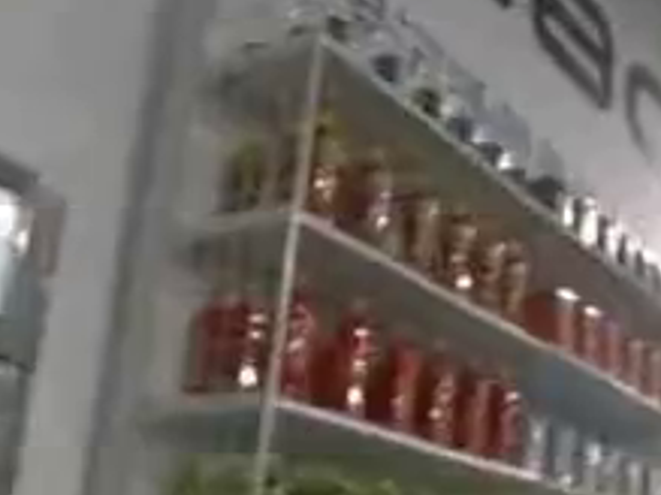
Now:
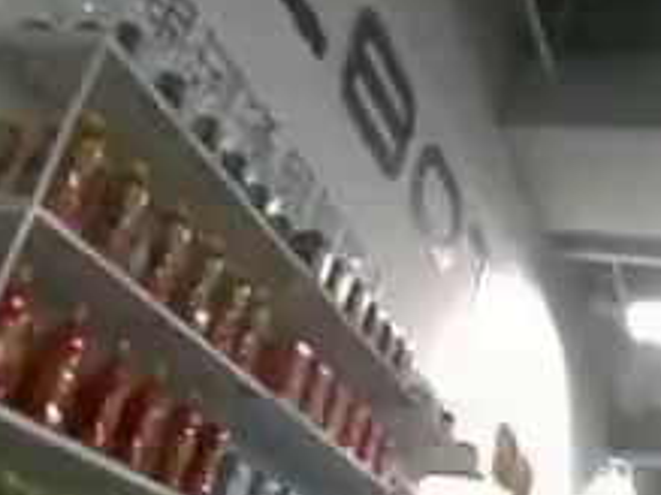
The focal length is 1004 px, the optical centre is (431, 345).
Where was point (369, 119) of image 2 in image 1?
[569, 55]
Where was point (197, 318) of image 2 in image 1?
[461, 286]
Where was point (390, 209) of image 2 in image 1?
[611, 140]
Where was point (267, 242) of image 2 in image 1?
[508, 198]
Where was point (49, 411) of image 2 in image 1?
[353, 404]
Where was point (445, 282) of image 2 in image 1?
out of view
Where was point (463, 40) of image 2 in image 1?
out of view
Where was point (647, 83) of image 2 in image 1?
out of view
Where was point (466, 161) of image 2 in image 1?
out of view
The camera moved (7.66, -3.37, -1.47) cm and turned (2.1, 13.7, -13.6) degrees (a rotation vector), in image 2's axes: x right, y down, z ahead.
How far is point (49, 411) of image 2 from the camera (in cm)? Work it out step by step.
In image 1: (353, 404)
Lens distortion: small
Without the rotation = (353, 404) rotated by (-2.1, -13.7, 13.6) degrees = (87, 394)
Shift in x = 87 − 49 = 38 px
Pixels from centre = 87 − 431 = -344 px
Depth = (focal length × move right − pixels from centre × move ahead) ÷ shift = (1004 × 7.66 − (-344) × (-1.47)) ÷ 38 = (7690.64 − 505.68) ÷ 38 = 7184.96 ÷ 38 = 189.1 cm
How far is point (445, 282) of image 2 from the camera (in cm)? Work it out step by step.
In image 1: out of view, so can't triangulate
Depth by eye ≈ 444.5 cm
